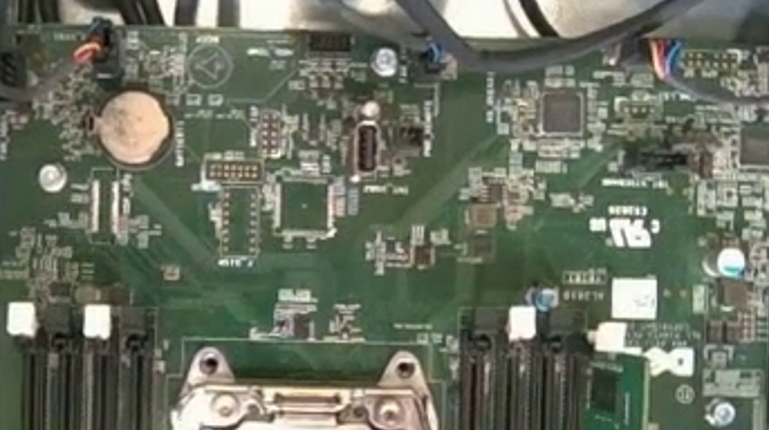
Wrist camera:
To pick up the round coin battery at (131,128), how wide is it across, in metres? Maybe 0.021 m.
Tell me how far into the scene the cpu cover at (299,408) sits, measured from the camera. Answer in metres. 0.250 m or so.
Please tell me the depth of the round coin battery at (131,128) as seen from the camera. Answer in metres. Approximately 0.248 m.
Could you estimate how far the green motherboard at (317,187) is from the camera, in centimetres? Maybe 25.5 cm.
